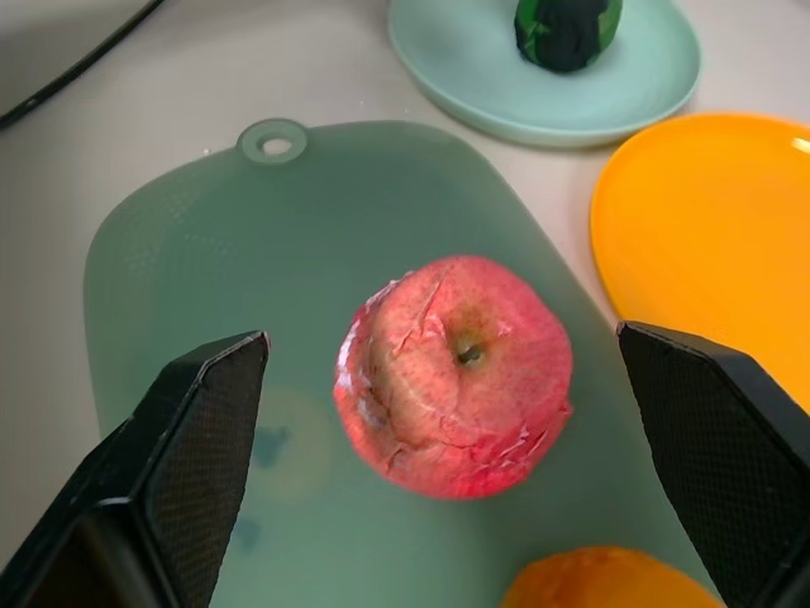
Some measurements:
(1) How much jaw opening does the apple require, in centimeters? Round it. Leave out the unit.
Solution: 8
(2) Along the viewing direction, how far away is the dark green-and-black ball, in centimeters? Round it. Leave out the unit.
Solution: 30
